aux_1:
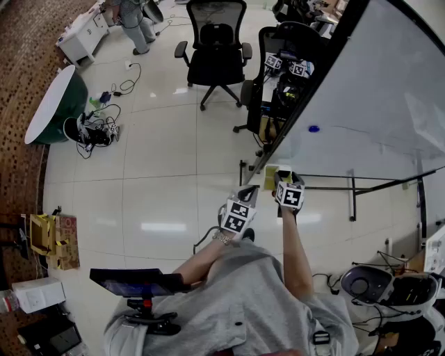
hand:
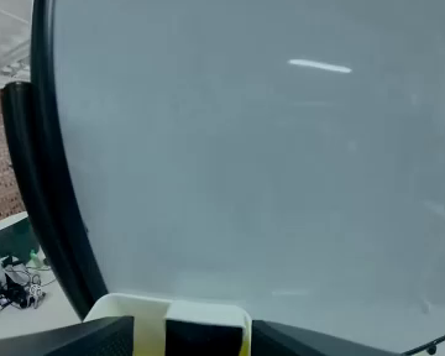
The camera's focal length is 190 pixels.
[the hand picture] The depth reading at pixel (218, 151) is 0.081 metres.
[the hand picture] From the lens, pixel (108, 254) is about 0.091 metres away.
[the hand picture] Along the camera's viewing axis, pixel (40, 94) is 0.073 metres out.
